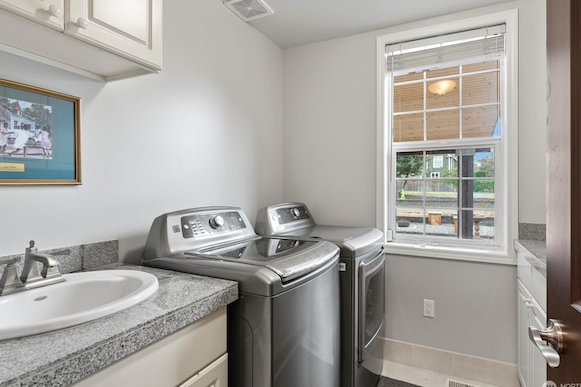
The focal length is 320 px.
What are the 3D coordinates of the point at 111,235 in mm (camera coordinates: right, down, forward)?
(-822, 193, 1487)

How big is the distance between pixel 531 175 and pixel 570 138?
1735mm

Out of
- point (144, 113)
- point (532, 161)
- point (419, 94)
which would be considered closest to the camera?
point (144, 113)

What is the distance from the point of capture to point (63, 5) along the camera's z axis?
969 millimetres

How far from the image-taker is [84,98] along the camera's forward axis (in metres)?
1.37

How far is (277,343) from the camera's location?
116cm

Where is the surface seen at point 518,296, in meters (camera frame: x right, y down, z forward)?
(1.45, 0.66, 2.01)

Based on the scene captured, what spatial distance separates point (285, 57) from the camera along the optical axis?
2886 mm

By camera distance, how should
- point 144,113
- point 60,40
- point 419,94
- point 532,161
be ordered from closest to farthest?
1. point 60,40
2. point 144,113
3. point 532,161
4. point 419,94

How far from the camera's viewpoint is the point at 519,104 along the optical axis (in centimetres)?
207

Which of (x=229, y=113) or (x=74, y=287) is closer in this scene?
(x=74, y=287)

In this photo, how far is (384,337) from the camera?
245 cm

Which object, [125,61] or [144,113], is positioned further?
[144,113]

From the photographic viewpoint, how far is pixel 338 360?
1.68 metres

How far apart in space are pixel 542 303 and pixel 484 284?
2.39 ft

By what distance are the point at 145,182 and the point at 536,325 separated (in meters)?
2.06

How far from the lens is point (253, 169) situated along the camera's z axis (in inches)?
98.2

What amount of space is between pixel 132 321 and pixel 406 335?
2134mm

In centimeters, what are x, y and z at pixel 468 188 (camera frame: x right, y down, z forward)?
(130, -4, 232)

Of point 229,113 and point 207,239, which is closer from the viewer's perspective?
point 207,239

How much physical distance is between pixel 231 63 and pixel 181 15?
489 mm

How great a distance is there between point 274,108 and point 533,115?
73.9 inches

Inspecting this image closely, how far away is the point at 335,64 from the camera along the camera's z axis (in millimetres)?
2662
